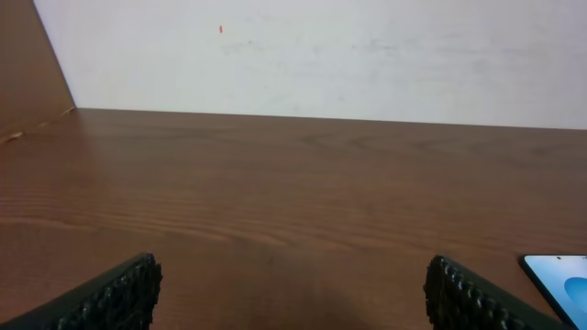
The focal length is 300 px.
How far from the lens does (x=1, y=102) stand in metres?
0.51

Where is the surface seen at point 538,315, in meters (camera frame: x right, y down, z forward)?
(0.050, 0.031, 0.060)

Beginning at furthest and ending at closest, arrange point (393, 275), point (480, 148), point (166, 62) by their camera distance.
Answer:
point (166, 62) → point (480, 148) → point (393, 275)

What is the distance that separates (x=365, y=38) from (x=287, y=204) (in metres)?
0.34

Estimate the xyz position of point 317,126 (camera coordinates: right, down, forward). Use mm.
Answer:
(43, -77, 582)

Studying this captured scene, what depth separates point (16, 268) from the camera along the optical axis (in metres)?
0.29

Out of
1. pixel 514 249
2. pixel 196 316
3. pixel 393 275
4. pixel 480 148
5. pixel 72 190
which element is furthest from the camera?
pixel 480 148

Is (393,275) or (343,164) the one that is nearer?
(393,275)

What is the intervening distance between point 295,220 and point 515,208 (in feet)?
0.92

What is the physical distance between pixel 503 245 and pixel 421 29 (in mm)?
379

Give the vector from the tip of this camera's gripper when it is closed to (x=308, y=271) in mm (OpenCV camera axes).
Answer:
(14, 71, 197)

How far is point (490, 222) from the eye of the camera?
1.158 feet

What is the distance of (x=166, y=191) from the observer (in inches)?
15.78

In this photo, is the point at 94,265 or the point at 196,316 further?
the point at 94,265

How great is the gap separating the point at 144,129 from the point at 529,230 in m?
0.62

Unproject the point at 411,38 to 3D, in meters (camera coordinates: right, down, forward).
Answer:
(0.206, -0.226, 0.526)

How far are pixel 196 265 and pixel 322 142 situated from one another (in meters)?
0.30

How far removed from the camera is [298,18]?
1.724 ft

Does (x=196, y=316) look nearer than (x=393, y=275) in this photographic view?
Yes

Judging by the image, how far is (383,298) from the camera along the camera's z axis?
268 mm

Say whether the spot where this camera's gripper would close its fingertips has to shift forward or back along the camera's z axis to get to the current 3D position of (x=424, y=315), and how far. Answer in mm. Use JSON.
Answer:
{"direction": "forward", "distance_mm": 159}

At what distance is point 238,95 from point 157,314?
0.45m

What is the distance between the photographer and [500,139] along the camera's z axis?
0.54 meters

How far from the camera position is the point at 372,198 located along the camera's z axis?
391 millimetres

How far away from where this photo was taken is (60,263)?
0.974 ft

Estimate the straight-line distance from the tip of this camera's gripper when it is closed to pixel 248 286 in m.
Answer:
0.20

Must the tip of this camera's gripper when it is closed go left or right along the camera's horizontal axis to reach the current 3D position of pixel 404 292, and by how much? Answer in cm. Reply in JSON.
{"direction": "right", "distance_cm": 10.2}
